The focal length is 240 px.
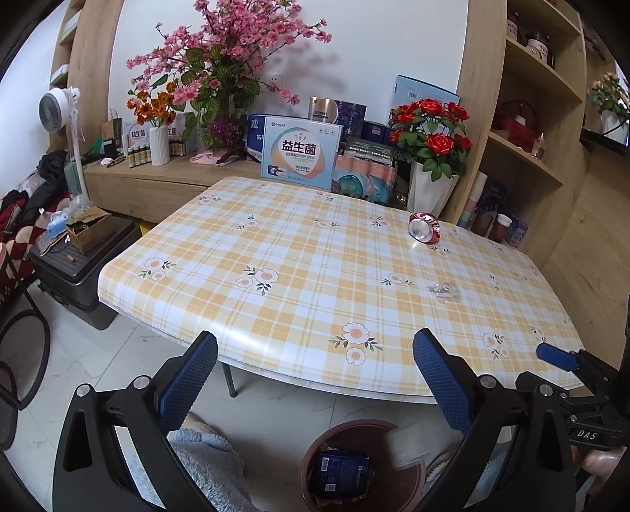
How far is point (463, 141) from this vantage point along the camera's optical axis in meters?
0.603

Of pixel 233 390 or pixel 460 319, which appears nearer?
pixel 460 319

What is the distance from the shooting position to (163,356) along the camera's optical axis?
0.696 m

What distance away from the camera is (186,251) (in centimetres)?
41.5

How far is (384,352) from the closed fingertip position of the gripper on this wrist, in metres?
0.224

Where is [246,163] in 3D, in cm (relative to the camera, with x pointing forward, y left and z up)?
(100.1, 30.0, 44.4)

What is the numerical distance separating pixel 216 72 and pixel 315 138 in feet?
1.710

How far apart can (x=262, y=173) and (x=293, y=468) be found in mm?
996

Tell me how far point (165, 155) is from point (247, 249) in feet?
2.983

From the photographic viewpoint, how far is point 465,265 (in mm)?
533

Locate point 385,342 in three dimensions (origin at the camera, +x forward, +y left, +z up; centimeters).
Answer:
(32.5, -10.4, -11.5)

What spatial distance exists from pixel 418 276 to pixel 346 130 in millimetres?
636

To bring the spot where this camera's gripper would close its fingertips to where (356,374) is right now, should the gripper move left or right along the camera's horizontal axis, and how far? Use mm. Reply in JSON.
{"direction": "right", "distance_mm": 55}

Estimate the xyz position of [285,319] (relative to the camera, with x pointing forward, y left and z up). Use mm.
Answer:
(334, 40, -81)

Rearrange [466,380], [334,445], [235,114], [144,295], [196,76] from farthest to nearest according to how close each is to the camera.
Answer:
1. [235,114]
2. [196,76]
3. [334,445]
4. [144,295]
5. [466,380]

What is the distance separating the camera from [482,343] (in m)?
0.335

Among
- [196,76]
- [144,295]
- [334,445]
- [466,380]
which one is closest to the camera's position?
[466,380]

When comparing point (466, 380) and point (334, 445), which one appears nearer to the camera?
point (466, 380)

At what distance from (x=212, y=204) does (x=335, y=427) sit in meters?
0.598

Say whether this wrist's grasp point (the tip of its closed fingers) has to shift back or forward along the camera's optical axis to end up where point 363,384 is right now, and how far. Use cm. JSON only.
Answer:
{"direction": "forward", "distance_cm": 15.0}

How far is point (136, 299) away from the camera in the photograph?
0.316 metres

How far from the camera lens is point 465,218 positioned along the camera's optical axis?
0.735 meters

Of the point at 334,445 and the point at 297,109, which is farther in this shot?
the point at 297,109

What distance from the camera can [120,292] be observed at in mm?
319

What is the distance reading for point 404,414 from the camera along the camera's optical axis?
26.12 inches

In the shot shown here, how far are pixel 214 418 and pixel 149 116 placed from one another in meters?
1.257

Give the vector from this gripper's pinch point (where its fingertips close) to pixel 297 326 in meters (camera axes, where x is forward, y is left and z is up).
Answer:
(0.198, 0.022, -0.055)
